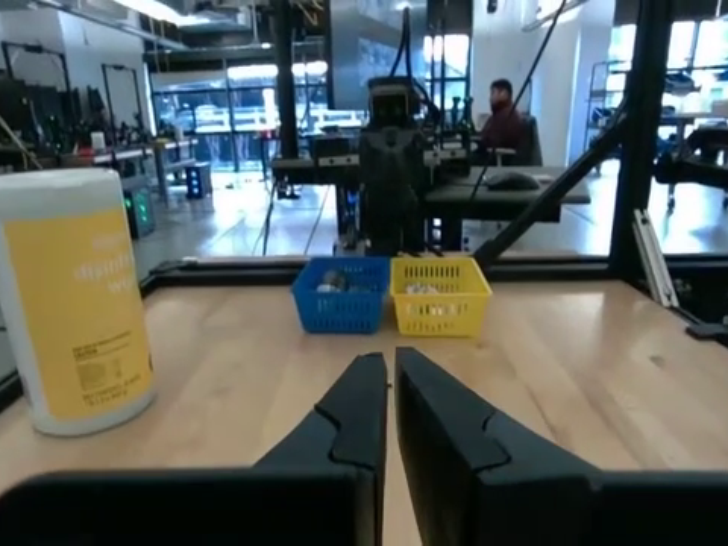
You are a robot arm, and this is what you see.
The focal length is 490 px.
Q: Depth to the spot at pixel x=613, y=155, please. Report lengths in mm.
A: It's roughly 774 millimeters from the lens.
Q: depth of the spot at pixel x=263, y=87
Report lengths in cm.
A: I'd say 472.6 centimeters.
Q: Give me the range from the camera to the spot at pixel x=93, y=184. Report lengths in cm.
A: It's 37.2 centimeters away.
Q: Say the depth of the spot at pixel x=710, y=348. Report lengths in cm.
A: The depth is 53.5 centimeters.
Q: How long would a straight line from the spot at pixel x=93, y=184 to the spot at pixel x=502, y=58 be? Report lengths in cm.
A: Best guess: 482.3 centimeters.
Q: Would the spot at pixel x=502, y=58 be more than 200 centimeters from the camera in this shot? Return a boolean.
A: True
